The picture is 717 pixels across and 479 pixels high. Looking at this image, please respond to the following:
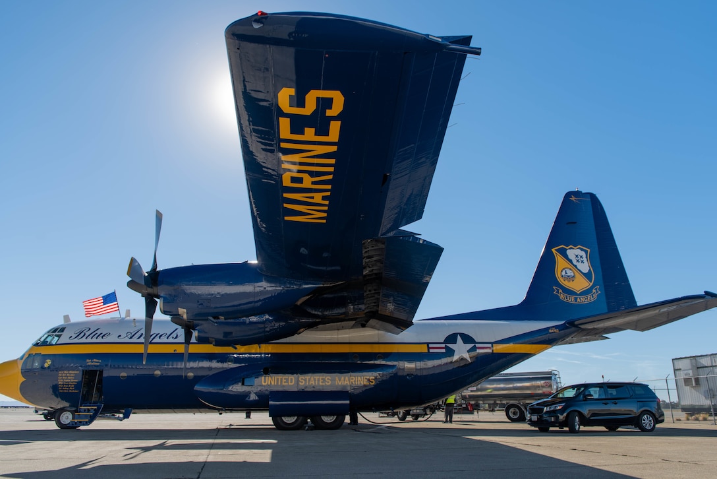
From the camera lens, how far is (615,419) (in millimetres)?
13859

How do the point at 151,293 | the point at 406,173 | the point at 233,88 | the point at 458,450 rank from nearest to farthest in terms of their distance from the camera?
the point at 233,88 < the point at 406,173 < the point at 458,450 < the point at 151,293

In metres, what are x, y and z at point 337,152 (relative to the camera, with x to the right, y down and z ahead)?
(-0.29, -1.21, 6.87)

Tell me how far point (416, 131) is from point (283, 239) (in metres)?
3.34

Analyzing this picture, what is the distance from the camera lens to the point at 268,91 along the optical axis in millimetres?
5863

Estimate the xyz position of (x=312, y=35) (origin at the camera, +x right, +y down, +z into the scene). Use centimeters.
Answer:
(-51, -225, 541)

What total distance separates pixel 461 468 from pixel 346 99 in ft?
17.3

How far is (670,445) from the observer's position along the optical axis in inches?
396

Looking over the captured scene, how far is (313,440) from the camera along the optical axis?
37.0 feet

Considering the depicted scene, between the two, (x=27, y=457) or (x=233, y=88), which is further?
(x=27, y=457)

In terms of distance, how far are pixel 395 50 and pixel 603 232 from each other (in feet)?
48.6

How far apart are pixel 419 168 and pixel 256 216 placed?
2.84 metres

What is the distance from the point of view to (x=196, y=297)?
400 inches

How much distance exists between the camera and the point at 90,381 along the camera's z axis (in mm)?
15367

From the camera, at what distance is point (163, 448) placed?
397 inches

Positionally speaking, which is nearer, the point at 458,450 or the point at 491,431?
the point at 458,450

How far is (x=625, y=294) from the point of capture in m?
16.9

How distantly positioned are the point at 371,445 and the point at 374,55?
782 centimetres

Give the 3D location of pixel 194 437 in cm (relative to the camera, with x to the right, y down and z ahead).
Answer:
(-432, 522, 1291)

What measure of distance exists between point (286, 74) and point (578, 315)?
14.4 metres

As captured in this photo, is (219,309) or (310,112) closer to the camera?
(310,112)

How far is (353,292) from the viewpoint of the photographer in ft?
37.9

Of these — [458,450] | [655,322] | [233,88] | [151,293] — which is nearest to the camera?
[233,88]
